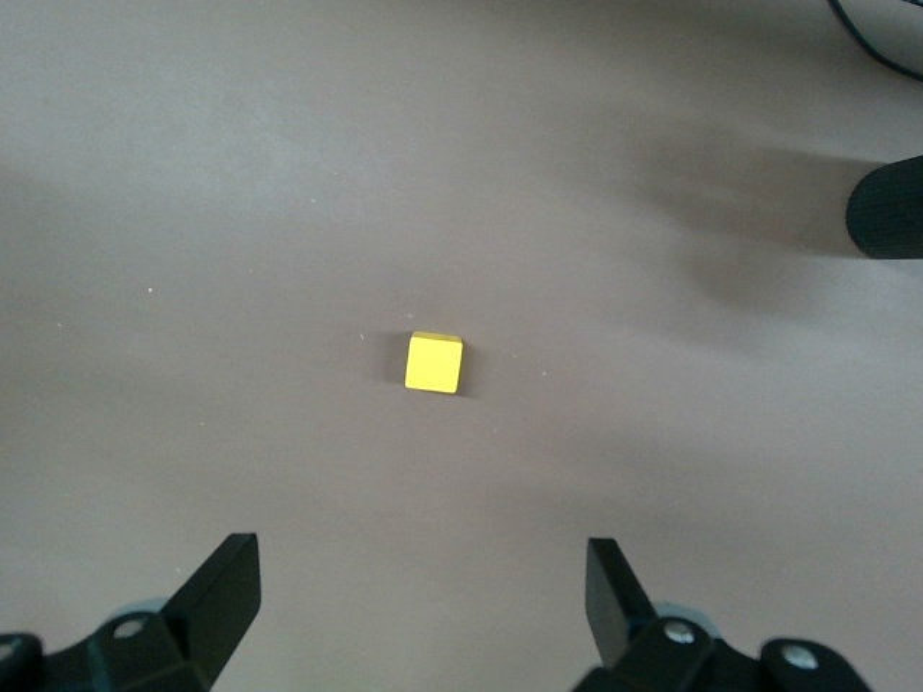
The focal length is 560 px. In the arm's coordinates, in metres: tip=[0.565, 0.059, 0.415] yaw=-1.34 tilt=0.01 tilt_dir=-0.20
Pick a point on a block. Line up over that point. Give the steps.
Block: at (434, 364)
Spot straight below the gripper: (449, 368)
Gap right in the image ≈ -0.013 m
Gap up in the image ≈ 0.004 m
Image right, in the arm's axes = (cos(yaw), sin(yaw)) = (cos(-1.34), sin(-1.34)) = (0.229, -0.973)
Image up, in the arm's axes = (-sin(yaw), cos(yaw)) = (0.973, 0.229)
Move = gap right × image right + gap up × image up = -0.013 × (0.229, -0.973) + 0.004 × (0.973, 0.229) = (0.001, 0.014) m
Target = tip + move = (0.565, 0.059) + (0.001, 0.014) = (0.566, 0.073) m
Distance to move = √(0.001² + 0.014²) = 0.014 m
Lined up to begin with (within 0.02 m)? 0.014 < 0.02, so yes
